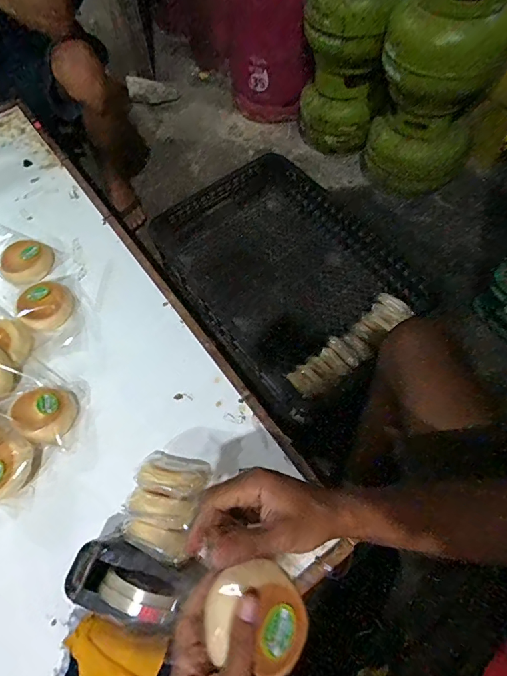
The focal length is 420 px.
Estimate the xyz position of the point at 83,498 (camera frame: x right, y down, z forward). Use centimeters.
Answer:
(-25.3, 23.8, 61.8)

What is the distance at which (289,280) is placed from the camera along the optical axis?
3.675 ft

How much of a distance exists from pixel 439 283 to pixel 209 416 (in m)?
0.642

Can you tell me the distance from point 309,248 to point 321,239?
42 millimetres

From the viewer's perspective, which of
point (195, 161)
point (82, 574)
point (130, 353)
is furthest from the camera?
point (195, 161)

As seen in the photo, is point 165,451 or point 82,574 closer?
point 82,574

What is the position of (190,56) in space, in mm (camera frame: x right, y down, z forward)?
(-217, -972, 1434)

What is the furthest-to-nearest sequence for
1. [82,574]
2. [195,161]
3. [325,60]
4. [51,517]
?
1. [195,161]
2. [325,60]
3. [51,517]
4. [82,574]

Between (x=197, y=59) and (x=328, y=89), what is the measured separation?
0.595 meters

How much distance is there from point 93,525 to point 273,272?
29.34 inches

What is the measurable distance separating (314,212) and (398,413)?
63.4cm

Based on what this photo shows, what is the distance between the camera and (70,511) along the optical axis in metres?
0.610

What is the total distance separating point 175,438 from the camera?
2.166 ft

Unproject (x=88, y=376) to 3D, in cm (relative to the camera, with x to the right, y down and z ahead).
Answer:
(-27.6, 6.4, 69.5)

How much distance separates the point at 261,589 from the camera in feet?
1.154

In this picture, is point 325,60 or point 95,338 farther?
point 325,60

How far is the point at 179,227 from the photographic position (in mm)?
1131

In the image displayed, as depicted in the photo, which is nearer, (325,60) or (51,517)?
(51,517)

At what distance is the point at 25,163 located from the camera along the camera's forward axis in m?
0.915

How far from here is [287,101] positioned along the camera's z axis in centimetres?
131.1

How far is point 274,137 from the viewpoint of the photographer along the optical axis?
4.750 ft

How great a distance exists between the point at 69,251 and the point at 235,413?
458mm

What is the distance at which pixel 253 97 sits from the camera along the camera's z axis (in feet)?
4.700
